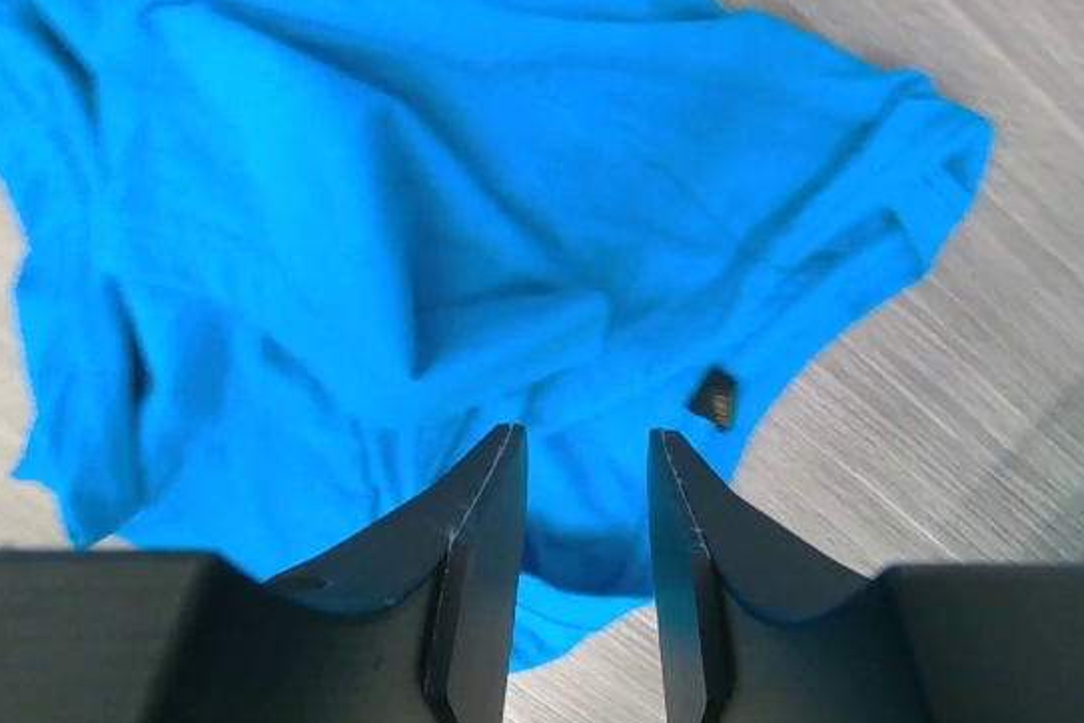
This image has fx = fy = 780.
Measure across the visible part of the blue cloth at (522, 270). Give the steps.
Physical size ≈ 26.9 cm
Opposite edges: (22, 270), (925, 270)
Size in the image = 925 − 22 = 903 px
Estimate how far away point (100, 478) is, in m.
0.238
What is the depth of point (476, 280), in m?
0.222
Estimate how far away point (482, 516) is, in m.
0.097
